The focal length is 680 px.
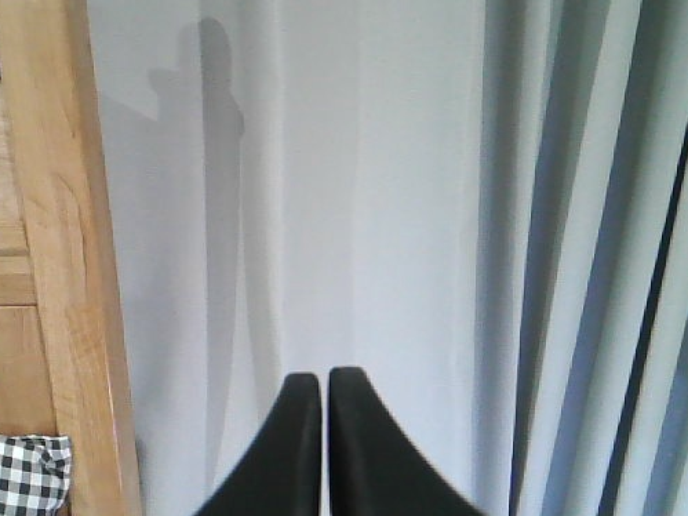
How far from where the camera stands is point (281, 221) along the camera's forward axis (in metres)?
0.700

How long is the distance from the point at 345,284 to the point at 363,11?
0.967 ft

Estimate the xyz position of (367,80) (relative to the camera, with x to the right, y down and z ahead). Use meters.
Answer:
(0.025, -0.187, 0.721)

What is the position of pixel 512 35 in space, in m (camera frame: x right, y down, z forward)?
(0.189, -0.251, 0.777)

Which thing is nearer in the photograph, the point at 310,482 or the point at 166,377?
the point at 310,482

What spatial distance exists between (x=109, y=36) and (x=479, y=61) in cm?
38.2

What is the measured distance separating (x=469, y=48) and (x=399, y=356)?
0.350 m

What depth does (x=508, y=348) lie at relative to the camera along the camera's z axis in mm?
904

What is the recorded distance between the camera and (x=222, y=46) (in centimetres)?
70.5

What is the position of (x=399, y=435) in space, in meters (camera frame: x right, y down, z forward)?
(0.008, 0.024, 0.094)

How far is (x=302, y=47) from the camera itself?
2.245ft

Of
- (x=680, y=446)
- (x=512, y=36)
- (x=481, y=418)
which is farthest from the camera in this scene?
(x=680, y=446)

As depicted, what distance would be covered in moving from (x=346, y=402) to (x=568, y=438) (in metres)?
1.001

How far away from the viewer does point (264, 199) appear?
0.694m

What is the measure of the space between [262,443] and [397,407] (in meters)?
0.744

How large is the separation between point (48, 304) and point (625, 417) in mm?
777

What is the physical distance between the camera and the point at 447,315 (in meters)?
0.787

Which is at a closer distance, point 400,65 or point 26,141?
point 26,141

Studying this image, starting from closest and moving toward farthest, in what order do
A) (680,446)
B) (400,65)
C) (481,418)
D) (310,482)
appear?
(310,482)
(400,65)
(481,418)
(680,446)

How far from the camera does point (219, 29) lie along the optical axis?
700 mm

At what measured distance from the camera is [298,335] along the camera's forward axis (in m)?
0.748

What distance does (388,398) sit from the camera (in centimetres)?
81.6

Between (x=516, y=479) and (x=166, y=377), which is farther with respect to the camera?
(x=516, y=479)
